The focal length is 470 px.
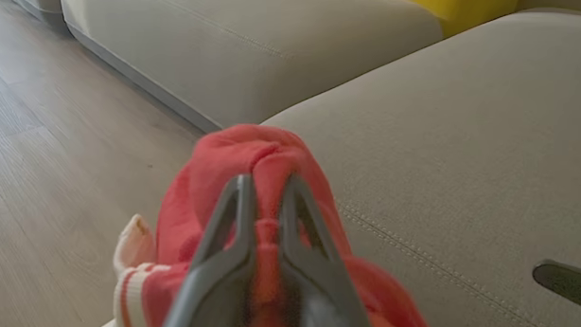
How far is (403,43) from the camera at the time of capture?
3.422ft

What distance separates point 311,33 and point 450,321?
2.044 ft

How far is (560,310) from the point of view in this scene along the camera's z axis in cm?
40.9

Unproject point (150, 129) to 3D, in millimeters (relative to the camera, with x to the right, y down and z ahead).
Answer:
(-374, -92, 1239)

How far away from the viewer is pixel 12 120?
1223 millimetres

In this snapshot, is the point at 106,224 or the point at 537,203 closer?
the point at 537,203

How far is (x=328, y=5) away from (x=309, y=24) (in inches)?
5.09

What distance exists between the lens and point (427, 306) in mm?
454

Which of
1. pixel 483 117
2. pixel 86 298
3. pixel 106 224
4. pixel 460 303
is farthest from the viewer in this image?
pixel 106 224

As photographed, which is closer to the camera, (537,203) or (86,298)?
(537,203)

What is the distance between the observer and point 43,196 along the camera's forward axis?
0.985 metres

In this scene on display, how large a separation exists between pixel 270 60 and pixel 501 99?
16.42 inches

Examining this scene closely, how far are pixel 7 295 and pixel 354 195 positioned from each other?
0.634 m

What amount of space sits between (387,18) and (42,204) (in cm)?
84.9

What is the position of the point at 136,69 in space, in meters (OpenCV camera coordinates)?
(-0.423, -0.258, 1.258)

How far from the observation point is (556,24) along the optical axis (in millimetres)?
1013

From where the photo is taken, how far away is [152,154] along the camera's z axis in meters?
1.144

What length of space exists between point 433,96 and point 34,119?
1.054 metres

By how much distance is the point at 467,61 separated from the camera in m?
0.797

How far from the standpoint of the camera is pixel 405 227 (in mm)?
489

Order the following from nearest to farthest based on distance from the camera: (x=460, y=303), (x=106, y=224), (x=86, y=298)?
(x=460, y=303), (x=86, y=298), (x=106, y=224)

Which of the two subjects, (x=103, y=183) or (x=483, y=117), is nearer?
(x=483, y=117)

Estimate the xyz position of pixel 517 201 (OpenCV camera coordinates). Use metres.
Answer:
(0.236, 0.039, 0.492)
